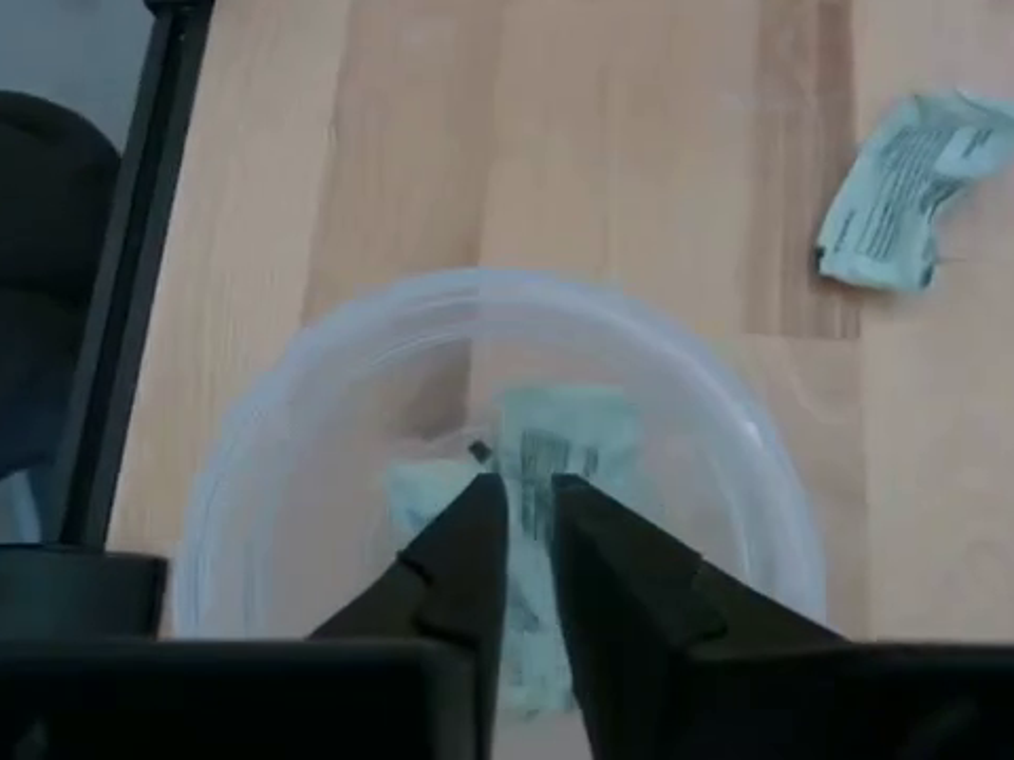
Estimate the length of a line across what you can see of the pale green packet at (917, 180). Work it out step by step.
Physical span ≈ 2.4 cm
Endpoints: (864, 144), (951, 204)
Span in pixels = sqrt((951 - 864)^2 + (204 - 144)^2) = 106 px
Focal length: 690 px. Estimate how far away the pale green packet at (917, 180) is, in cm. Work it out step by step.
Depth = focal length * physical span / span in pixels = 690 * 2.4 / 106 = 15.6 cm
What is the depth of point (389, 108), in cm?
19.3
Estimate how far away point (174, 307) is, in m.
0.190
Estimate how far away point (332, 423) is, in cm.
17.3
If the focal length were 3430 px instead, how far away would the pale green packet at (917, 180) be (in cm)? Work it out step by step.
Depth = focal length * physical span / span in pixels = 3430 * 2.4 / 106 = 77.7 cm
